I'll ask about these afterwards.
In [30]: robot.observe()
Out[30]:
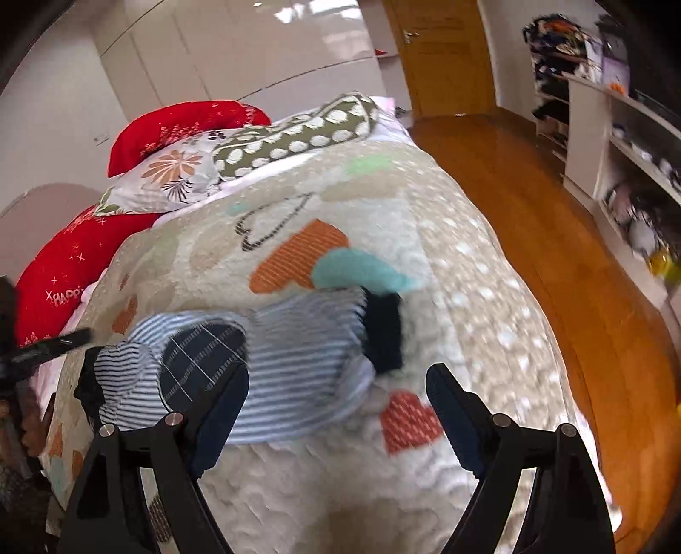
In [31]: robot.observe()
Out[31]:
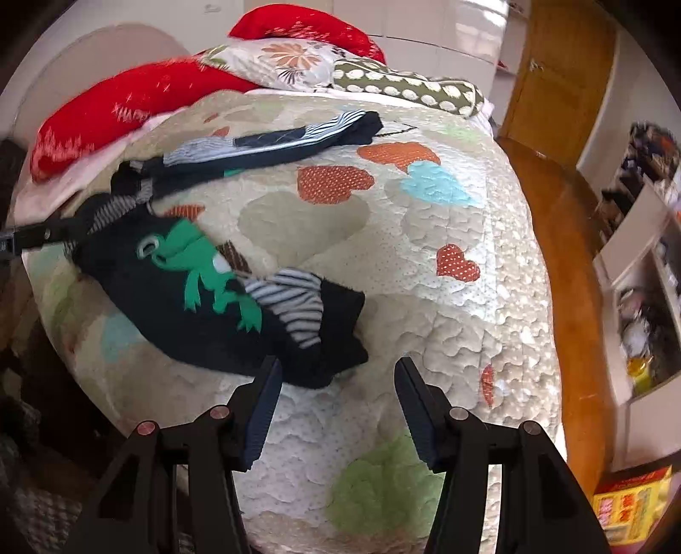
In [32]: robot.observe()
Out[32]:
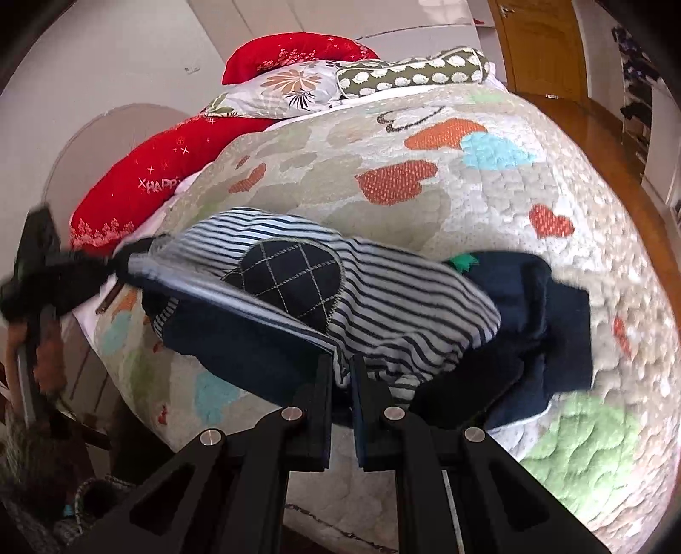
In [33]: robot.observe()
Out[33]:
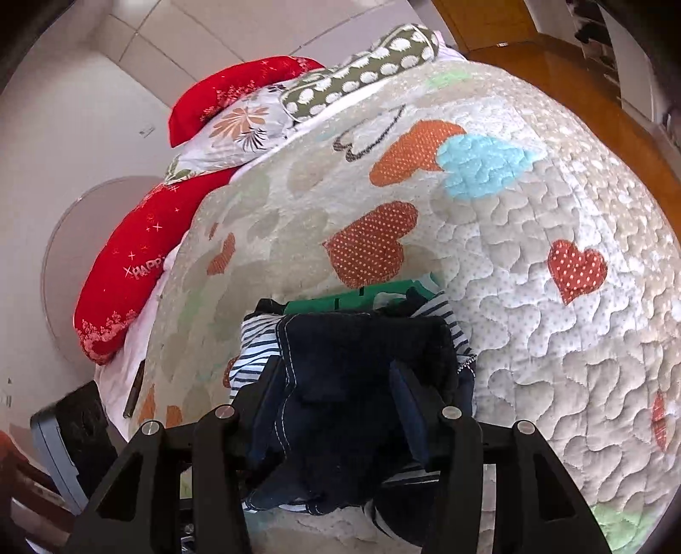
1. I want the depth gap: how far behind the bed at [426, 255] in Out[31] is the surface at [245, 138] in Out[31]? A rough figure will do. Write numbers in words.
Nine centimetres
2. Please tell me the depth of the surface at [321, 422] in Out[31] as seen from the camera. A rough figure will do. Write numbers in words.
Fifteen centimetres
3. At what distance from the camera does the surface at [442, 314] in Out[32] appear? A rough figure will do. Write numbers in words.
Thirteen centimetres
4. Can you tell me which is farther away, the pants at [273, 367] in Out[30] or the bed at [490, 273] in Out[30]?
The bed
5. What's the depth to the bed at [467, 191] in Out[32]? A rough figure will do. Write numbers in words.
Twenty-one centimetres
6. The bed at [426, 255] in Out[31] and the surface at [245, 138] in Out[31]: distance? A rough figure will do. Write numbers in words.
Thirty centimetres
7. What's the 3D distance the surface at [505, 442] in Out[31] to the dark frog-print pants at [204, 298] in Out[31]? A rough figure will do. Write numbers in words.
Nineteen centimetres
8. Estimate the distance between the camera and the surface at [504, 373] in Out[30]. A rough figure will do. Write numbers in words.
Fifteen centimetres
